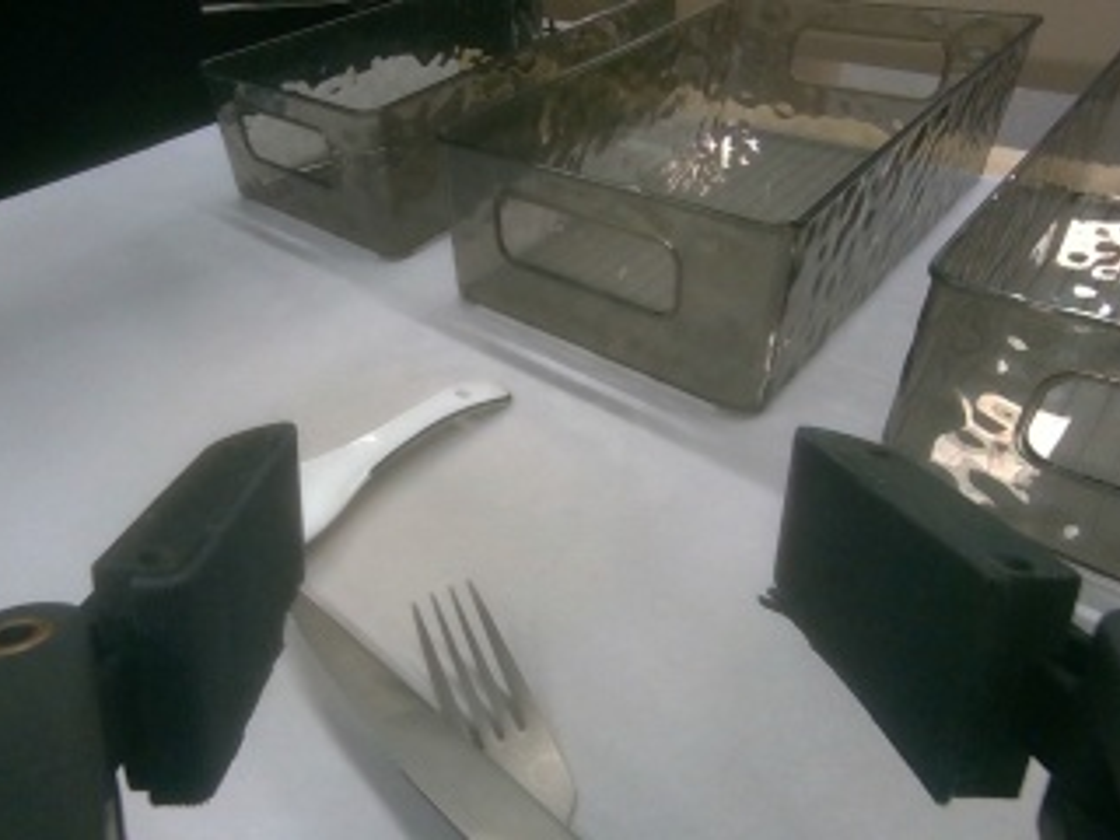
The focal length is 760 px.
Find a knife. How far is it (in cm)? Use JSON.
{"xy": [463, 782], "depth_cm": 17.3}
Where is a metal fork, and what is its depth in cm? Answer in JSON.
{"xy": [491, 708], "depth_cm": 20.1}
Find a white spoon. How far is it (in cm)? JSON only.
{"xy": [334, 474], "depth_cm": 27.1}
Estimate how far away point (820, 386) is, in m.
0.286
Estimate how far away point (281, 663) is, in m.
0.216
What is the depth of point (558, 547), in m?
0.240
